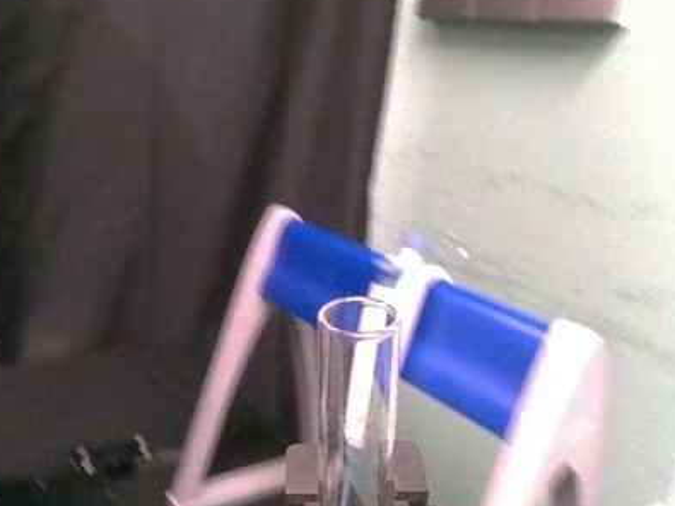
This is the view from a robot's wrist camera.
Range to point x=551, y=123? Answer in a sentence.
Point x=551, y=123 lies at roughly 30.9 inches from the camera.
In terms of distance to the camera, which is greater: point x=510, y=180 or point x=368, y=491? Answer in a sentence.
Checking point x=510, y=180 against point x=368, y=491, the farther from the camera turns out to be point x=510, y=180.
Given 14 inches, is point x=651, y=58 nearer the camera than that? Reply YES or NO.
NO.
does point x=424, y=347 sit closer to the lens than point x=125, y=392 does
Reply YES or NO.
YES.
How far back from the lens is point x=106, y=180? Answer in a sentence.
In this image, the depth of point x=106, y=180 is roughly 31.5 inches.
